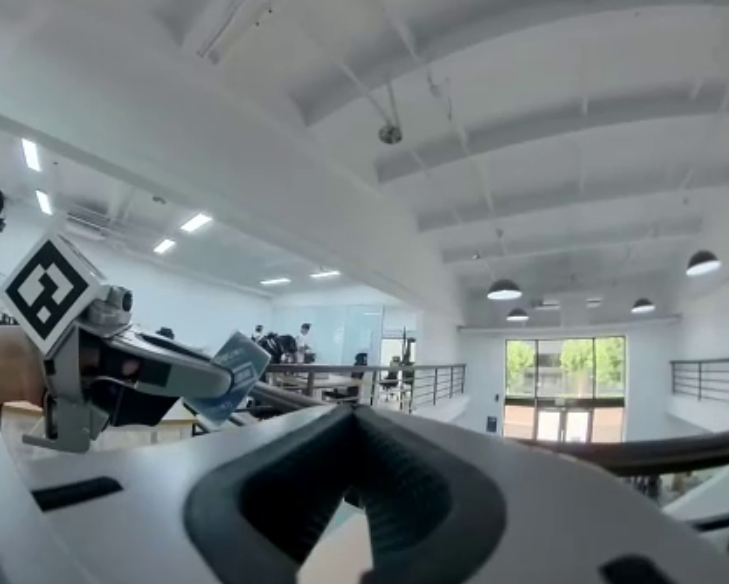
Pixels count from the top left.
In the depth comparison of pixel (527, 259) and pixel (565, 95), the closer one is pixel (565, 95).
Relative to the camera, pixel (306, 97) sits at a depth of 7.7 feet.
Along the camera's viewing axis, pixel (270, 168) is 7.5 feet out.
